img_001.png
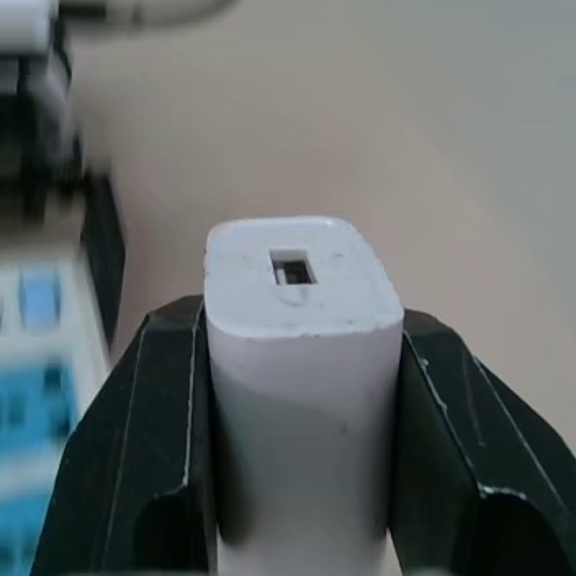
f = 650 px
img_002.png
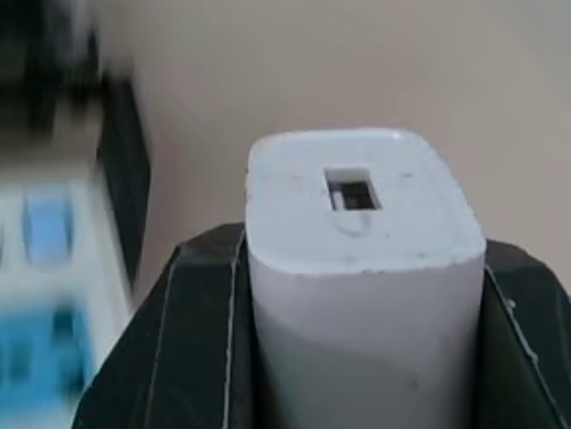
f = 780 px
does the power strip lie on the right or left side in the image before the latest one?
Left.
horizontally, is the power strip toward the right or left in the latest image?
Left.
